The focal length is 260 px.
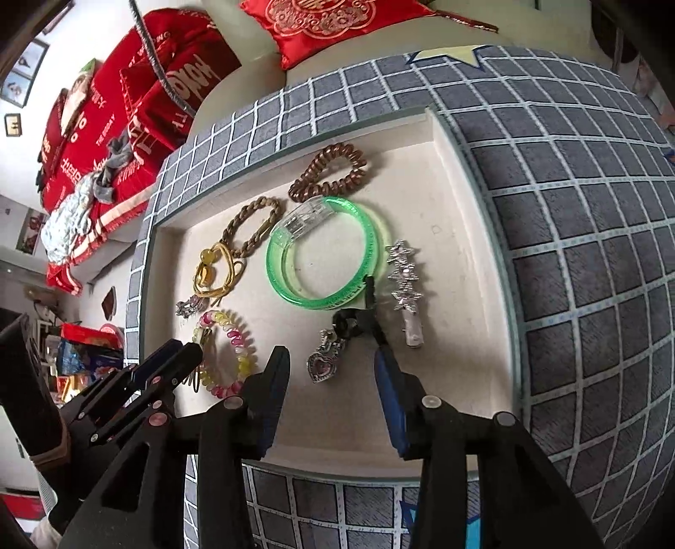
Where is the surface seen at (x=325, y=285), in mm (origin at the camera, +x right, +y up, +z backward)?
(-3, 2, -169)

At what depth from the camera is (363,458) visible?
13.1cm

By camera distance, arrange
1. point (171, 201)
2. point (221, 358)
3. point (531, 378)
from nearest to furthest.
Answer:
1. point (531, 378)
2. point (221, 358)
3. point (171, 201)

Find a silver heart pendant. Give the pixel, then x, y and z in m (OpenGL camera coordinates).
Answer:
[321, 367], at (-0.006, -0.048, -0.154)

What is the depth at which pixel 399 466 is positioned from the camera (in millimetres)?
107

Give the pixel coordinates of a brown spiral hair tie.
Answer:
[328, 168]

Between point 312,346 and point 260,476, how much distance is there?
0.12 meters

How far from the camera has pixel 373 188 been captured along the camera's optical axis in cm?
17.2

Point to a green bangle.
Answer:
[325,257]

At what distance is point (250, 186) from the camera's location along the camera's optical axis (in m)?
0.21

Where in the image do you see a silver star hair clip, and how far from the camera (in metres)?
(405, 282), 0.142 metres

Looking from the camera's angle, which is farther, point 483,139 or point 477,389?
point 483,139

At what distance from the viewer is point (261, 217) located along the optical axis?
8.17 inches

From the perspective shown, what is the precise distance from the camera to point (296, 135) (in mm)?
221

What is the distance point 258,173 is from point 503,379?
0.22 m

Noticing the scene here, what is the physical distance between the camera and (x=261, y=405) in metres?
0.08

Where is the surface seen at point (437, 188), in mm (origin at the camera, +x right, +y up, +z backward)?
(72, 67, -154)

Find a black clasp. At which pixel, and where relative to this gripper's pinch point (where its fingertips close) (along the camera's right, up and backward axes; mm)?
(350, 325), offset (10, 16, -16)

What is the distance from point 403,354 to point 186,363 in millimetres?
147

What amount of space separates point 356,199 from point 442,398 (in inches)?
5.53

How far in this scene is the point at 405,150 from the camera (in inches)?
6.63

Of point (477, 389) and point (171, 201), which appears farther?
point (171, 201)
